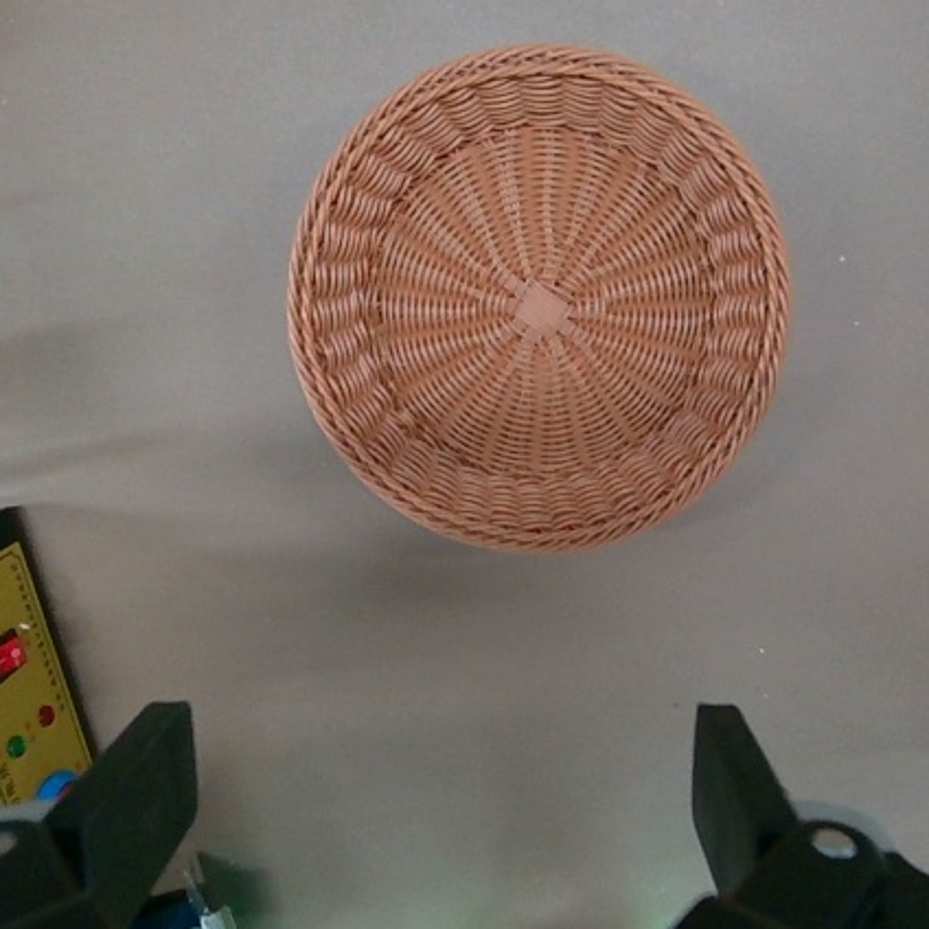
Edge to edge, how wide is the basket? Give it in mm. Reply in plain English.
Roughly 287 mm.
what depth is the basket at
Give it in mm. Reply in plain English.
Maybe 529 mm.
